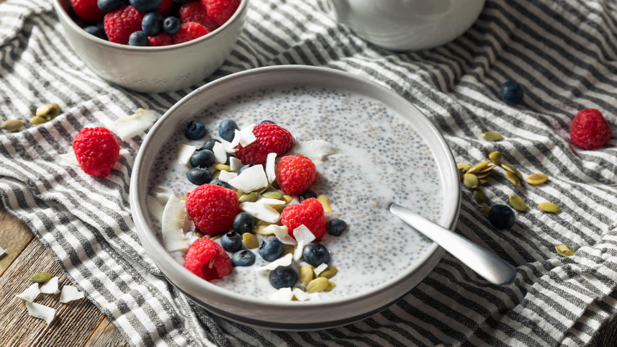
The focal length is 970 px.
Does the raspberry at 265,144 surpass 0.0081 m in width?
Yep.
I need the actual distance from the coconut flake at 250,179 to the raspberry at 265,144, not the on-screen one. (in m) No need to be exact.
0.02
What's the real length of the raspberry at 265,144, longest dimension (m)? No need to be exact.
0.03
how wide would u say the white ceramic bowl at 266,307 is
(in m) No need to be exact.
0.16
Where along the depth axis is the coconut flake at 250,179, counting from the camera (m)? No need to be exact.
0.48
If you measured straight from the white ceramic bowl at 266,307 to the metal spoon at 460,247 with a ruler, what would you get (m)? No need to be exact.
0.09
